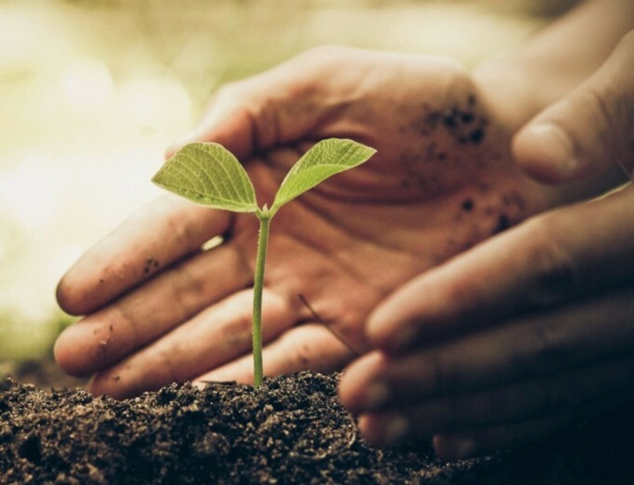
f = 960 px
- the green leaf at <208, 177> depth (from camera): 13 inches
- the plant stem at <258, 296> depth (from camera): 13 inches
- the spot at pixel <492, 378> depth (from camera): 12 inches
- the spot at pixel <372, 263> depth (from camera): 17 inches
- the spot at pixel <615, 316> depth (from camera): 12 inches
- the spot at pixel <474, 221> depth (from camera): 16 inches
